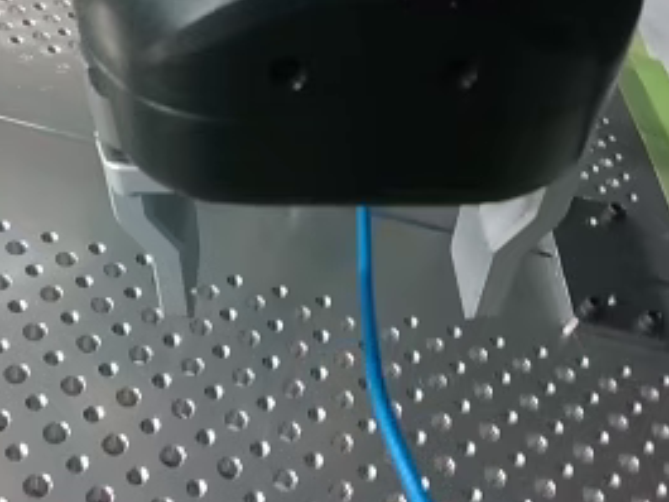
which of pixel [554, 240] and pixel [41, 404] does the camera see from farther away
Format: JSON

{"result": "pixel [554, 240]"}

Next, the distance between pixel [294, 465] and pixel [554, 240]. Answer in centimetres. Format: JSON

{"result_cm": 20.3}

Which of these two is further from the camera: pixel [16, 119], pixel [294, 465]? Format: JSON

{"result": "pixel [16, 119]"}

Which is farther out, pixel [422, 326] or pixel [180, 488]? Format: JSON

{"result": "pixel [422, 326]"}

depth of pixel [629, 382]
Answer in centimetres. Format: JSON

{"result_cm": 35.2}

